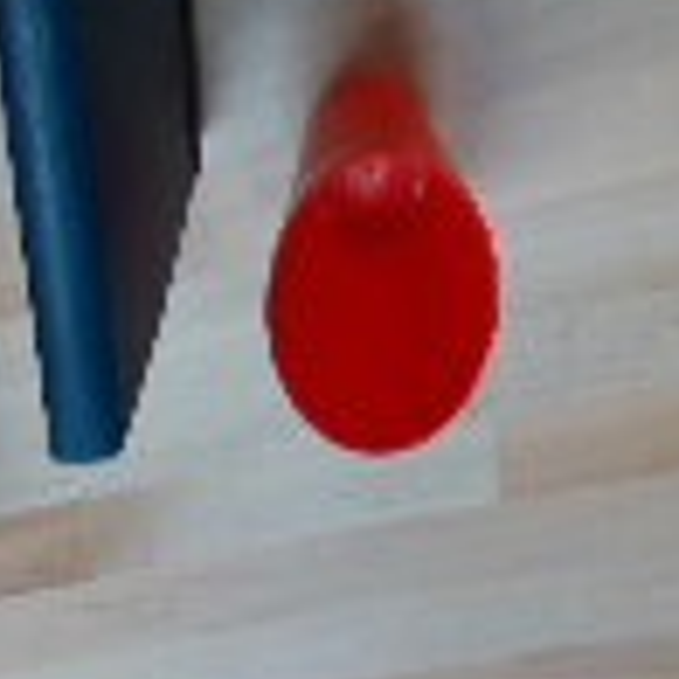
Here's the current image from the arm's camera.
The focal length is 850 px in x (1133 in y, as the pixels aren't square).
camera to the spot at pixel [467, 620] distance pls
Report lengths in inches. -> 16.9 in
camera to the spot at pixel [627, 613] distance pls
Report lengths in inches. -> 17.0 in
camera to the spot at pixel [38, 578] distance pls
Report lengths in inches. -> 16.2 in
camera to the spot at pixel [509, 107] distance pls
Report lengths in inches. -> 13.5 in
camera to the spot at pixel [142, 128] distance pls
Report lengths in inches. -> 9.2 in
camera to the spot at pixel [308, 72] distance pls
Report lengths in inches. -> 13.2 in
